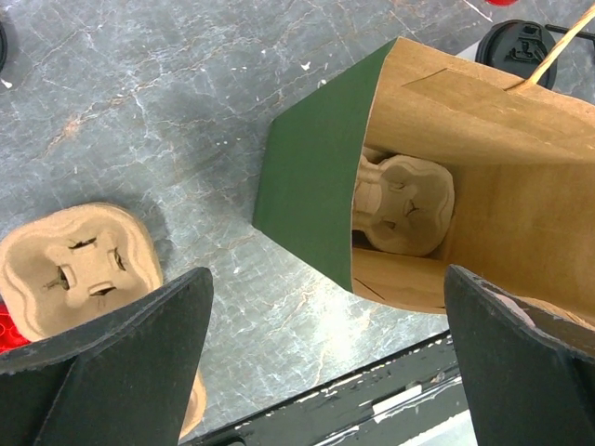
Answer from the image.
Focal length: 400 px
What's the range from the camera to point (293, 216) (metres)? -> I'd say 0.272 m.
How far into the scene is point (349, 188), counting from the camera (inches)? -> The camera is 7.2 in from point (349, 188).
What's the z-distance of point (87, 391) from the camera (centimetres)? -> It's 7.6 cm away.
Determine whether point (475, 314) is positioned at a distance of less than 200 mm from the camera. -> Yes.
